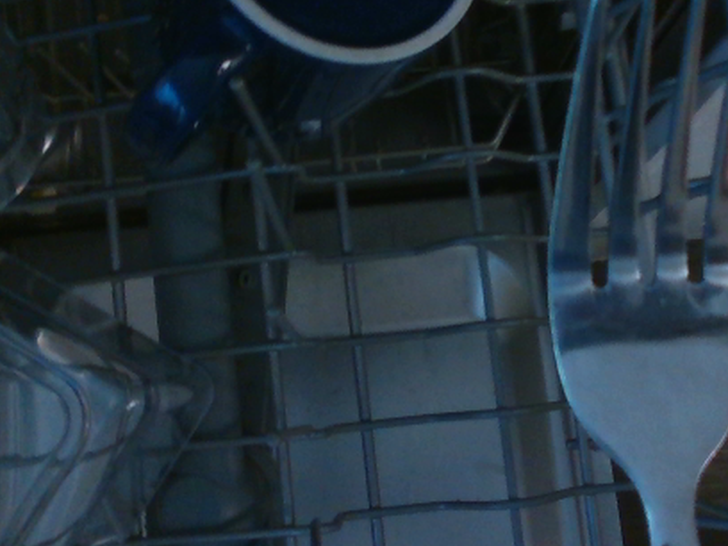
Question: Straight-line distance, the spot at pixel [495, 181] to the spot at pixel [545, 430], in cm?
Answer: Roughly 18 centimeters.

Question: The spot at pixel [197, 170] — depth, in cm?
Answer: Looks like 40 centimeters.

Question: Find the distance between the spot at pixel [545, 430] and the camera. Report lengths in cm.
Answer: About 77 centimeters.

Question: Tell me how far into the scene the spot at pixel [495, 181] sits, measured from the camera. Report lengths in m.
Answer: It's about 0.79 meters away.

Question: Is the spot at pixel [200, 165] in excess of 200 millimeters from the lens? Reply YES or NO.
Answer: YES

